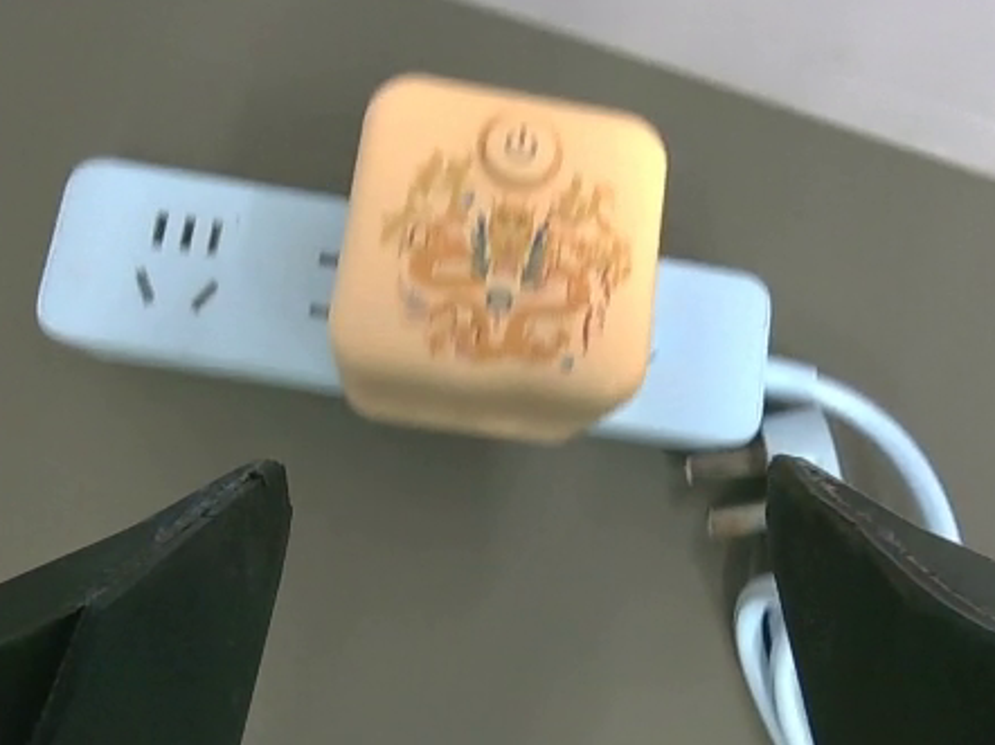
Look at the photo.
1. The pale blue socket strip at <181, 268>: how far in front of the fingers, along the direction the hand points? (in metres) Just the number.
0.070
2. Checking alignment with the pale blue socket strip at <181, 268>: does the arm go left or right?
left
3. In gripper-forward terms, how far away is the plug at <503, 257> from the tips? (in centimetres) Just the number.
3.5
